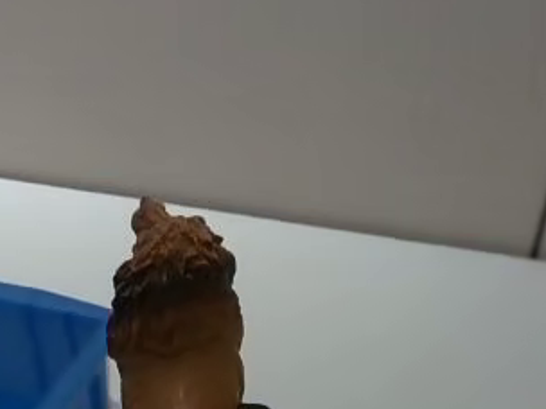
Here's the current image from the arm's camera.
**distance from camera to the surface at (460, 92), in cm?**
51.8 cm.

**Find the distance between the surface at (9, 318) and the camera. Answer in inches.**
13.9 in.

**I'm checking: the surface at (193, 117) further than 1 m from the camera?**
Nope.

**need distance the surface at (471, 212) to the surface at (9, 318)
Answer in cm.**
35.3 cm.

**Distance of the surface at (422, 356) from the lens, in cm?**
44.4 cm.

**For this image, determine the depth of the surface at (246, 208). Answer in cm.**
59.3 cm.

